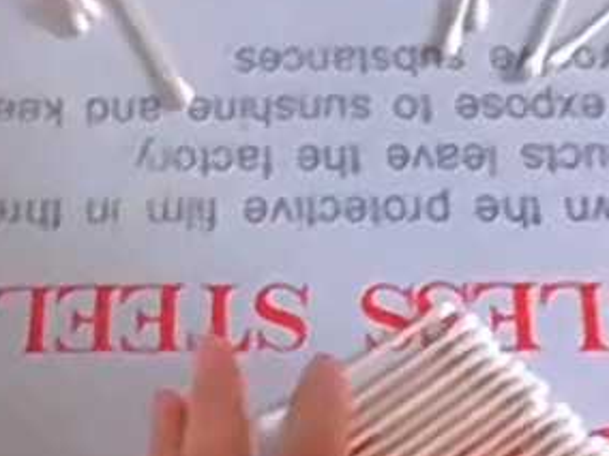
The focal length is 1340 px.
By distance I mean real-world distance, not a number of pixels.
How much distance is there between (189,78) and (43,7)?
0.186 ft

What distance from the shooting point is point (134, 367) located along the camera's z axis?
0.396 metres

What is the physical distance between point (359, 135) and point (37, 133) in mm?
104

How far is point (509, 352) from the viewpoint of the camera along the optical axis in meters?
0.405

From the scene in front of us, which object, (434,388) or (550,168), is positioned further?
(550,168)

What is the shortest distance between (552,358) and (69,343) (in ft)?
0.473

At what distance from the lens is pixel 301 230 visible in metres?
0.421

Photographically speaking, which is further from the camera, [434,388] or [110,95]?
[110,95]

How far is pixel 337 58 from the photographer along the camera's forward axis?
1.476ft

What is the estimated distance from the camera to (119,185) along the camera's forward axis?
424 millimetres

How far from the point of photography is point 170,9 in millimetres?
453

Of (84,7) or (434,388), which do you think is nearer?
(434,388)

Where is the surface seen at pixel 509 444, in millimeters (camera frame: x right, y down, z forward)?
(59, 63, 391)

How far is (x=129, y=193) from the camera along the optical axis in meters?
0.423

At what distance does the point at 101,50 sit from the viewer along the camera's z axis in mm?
445

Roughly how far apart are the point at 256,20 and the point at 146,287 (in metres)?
0.103

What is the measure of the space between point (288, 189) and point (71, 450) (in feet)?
0.356

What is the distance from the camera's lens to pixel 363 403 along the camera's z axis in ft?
1.286

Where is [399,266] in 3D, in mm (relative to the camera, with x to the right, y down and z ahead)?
(29, 12, 417)

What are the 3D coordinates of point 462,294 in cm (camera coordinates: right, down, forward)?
(4.8, 2.0, 41.4)
